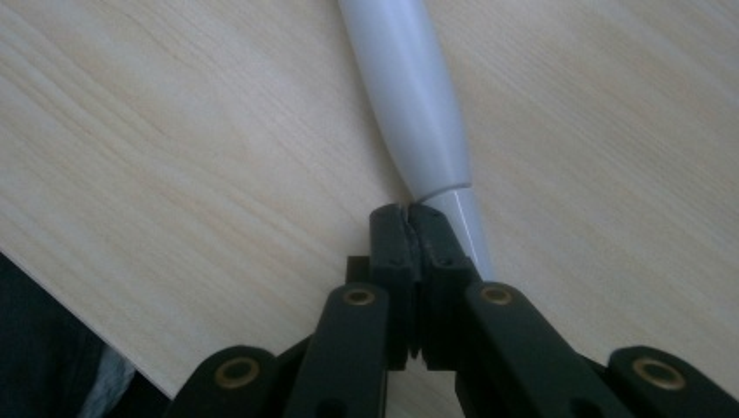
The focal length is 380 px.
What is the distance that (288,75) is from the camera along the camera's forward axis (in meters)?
0.140

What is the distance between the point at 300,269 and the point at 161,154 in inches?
2.45

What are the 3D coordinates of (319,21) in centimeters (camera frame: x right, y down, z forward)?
(-1.9, -7.2, 14.6)

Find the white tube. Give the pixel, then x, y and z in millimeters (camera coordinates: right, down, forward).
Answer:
(410, 96), at (14, -36, 123)

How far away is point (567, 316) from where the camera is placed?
0.135m

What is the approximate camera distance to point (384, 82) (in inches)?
4.93

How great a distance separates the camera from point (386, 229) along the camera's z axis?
3.55 inches

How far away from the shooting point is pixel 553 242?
0.139 meters

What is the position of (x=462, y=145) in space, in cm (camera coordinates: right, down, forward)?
(3.1, -2.1, 12.7)

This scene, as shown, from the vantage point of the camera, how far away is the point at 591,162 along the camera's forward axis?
14.4 centimetres

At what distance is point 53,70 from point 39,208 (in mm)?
49

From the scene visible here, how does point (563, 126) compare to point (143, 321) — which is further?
point (563, 126)

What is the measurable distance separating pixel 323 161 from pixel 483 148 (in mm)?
60

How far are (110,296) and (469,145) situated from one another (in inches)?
5.24

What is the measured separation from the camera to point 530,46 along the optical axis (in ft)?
0.487

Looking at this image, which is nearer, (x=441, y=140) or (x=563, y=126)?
(x=441, y=140)

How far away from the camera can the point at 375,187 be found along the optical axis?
0.451 ft
